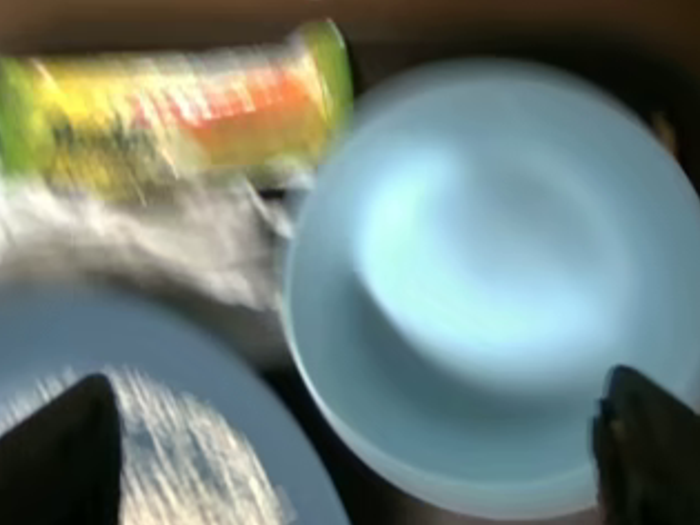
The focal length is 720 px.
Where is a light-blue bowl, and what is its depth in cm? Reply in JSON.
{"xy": [510, 263], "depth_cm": 24.4}
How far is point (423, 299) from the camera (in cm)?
24.7
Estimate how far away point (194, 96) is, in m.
0.268
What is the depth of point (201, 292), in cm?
22.9
